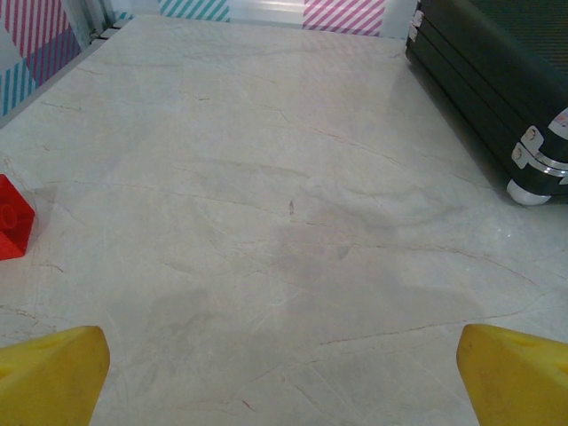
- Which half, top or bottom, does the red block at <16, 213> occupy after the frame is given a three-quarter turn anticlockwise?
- top
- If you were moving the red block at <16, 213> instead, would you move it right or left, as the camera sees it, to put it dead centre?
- right
